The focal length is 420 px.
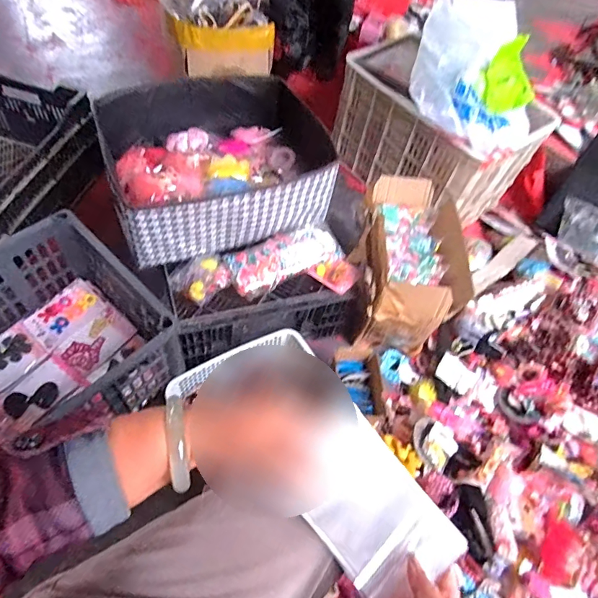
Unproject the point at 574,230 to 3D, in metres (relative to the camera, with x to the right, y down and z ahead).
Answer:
(0.775, -0.193, 1.210)

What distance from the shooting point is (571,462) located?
0.882 metres

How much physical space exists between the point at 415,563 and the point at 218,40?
4.440ft

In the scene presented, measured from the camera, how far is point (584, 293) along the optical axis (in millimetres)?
1033

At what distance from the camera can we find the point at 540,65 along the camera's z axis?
1.575 metres

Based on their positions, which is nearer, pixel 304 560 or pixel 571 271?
pixel 304 560

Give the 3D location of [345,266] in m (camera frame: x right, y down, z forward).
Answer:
(0.096, -0.068, 0.882)

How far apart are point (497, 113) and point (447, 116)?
14.7 cm

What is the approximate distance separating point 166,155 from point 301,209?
0.309 meters

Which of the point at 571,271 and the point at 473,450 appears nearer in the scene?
the point at 473,450

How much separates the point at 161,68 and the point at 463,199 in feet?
3.868

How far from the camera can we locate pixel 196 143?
0.924m

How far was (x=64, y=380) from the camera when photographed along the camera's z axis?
79.9 centimetres

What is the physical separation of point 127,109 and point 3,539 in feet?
2.657

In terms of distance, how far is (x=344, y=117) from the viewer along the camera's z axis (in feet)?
4.214

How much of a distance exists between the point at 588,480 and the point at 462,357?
13.48 inches

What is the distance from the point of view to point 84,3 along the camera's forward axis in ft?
5.700

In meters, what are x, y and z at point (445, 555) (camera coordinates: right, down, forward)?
(0.126, 0.221, 0.367)

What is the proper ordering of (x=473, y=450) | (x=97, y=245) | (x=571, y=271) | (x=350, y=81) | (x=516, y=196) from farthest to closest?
(x=516, y=196) > (x=350, y=81) > (x=571, y=271) > (x=473, y=450) > (x=97, y=245)

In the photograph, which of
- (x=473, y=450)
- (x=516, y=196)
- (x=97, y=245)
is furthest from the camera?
(x=516, y=196)

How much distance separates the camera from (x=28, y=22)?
160.2 centimetres

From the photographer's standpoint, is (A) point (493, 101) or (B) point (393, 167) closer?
(A) point (493, 101)

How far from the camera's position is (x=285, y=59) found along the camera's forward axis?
1.431m
